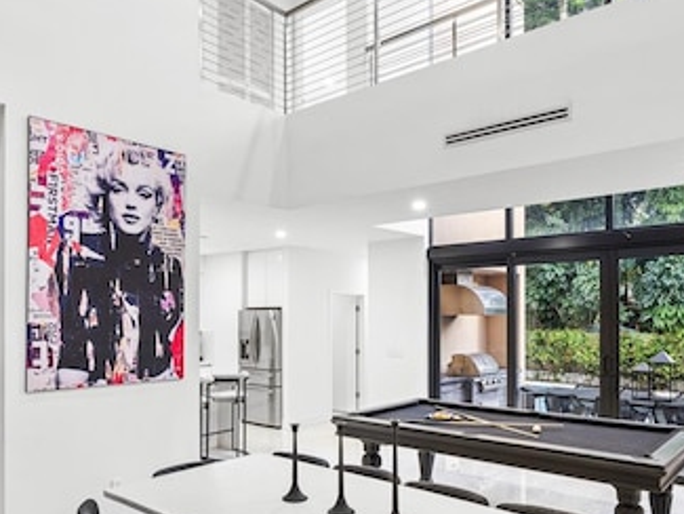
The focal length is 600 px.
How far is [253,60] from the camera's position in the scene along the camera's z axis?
7.14m

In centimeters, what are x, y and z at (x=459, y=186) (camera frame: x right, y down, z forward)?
(93, -54, 497)

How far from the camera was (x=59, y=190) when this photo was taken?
3950mm

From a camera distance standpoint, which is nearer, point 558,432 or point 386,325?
point 558,432

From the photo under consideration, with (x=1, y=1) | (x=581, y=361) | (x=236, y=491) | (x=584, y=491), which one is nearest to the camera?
(x=236, y=491)

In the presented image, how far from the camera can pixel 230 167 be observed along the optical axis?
5275 mm

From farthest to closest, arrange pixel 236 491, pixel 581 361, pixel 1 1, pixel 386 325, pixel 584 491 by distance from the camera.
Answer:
pixel 386 325 > pixel 581 361 > pixel 584 491 > pixel 1 1 > pixel 236 491

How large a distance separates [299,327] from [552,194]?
14.3 ft

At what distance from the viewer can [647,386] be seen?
19.8 feet

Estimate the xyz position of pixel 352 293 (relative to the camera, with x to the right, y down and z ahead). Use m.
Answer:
(0.15, 0.63, 9.61)

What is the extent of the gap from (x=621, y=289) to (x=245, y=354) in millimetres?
5136

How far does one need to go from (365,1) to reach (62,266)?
5.01m

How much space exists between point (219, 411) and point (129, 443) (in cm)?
314

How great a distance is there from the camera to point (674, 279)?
19.6 feet

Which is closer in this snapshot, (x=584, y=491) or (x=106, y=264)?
(x=106, y=264)

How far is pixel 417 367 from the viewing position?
7877 mm

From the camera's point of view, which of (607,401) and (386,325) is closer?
(607,401)

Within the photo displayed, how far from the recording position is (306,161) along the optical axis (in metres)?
5.70

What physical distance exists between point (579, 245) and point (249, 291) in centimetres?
469

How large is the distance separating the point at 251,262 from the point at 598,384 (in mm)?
5029

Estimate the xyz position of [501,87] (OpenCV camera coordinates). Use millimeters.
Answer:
(1139, -1195, 4542)

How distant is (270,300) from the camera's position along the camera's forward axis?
8.69 m

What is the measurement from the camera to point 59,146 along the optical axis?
3.98 metres
